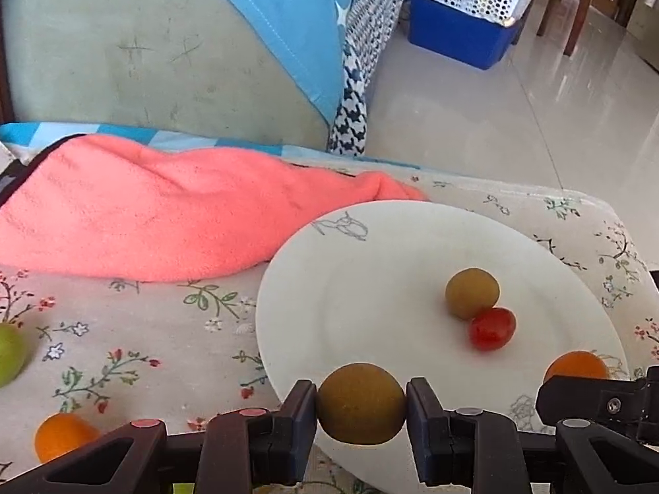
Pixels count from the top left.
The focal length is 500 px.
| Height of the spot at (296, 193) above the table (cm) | 2.1 |
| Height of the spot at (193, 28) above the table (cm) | 9.0 |
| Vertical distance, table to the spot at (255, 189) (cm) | 2.4 |
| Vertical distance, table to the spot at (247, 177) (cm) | 2.6 |
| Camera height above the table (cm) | 19.5 |
